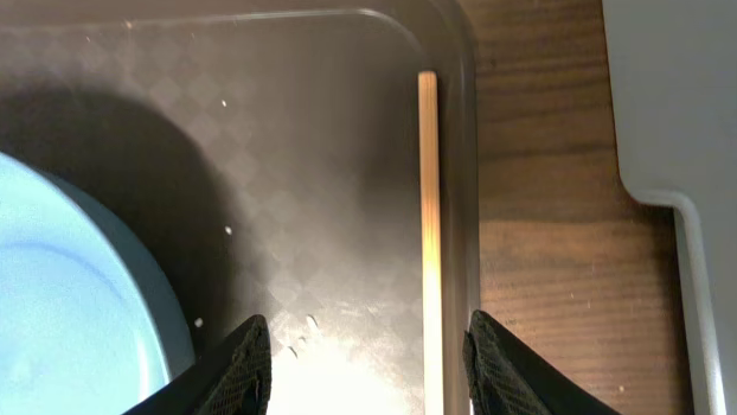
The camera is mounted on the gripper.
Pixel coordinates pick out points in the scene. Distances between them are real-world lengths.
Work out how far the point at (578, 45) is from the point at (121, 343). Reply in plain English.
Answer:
I'd say 0.238 metres.
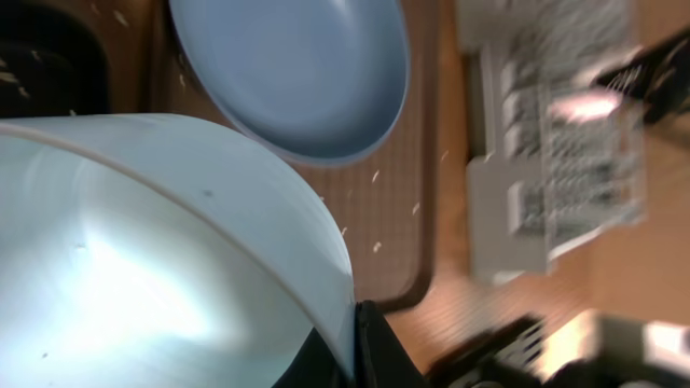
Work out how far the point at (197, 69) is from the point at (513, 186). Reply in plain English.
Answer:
I'd say 0.377 metres.
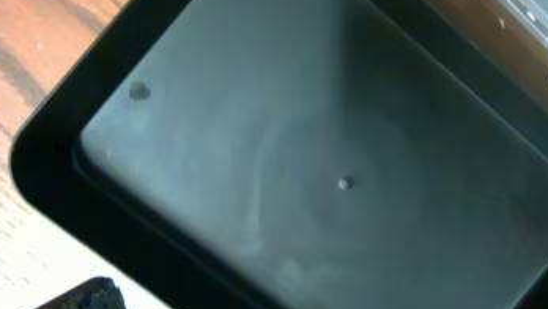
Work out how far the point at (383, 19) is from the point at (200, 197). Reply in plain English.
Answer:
I'd say 0.136 metres.
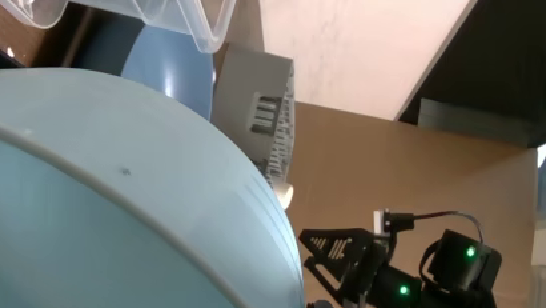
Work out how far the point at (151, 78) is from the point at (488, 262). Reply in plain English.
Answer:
I'd say 0.415 metres.
